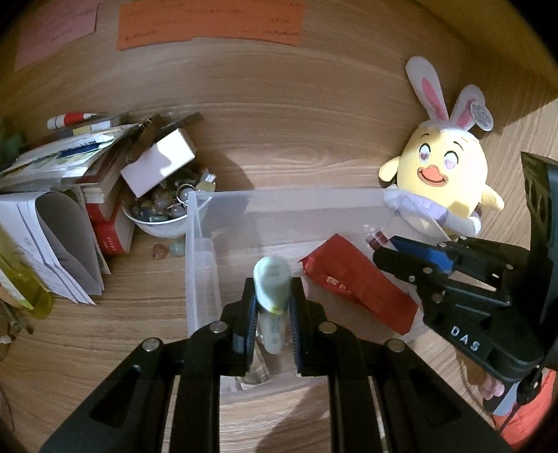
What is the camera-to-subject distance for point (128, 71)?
0.158 metres

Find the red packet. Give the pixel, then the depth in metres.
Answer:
[355,280], 0.204 metres

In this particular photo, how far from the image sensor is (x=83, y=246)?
0.144 metres

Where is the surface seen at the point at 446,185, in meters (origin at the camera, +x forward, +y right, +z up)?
(0.237, 0.228, 0.056)

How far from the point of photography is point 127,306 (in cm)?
17.1

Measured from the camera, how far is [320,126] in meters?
0.282

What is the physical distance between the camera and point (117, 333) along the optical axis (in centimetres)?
14.9

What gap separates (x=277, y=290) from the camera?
10.8cm

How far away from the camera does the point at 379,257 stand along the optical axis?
0.159m

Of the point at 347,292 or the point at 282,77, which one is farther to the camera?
the point at 282,77

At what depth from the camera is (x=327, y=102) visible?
0.259m

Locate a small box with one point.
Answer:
[159,164]

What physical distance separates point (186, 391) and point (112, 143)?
0.176 meters

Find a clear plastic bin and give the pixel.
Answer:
(202, 255)

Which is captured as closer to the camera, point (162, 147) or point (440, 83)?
point (162, 147)

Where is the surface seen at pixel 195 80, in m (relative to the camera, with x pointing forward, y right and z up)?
(0.198, -0.092, 0.163)

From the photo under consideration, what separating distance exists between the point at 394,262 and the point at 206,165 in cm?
24.6

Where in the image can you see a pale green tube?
[271, 284]

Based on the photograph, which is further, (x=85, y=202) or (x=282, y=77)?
(x=282, y=77)

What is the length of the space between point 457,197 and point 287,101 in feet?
0.853

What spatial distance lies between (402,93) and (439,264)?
27.7 centimetres
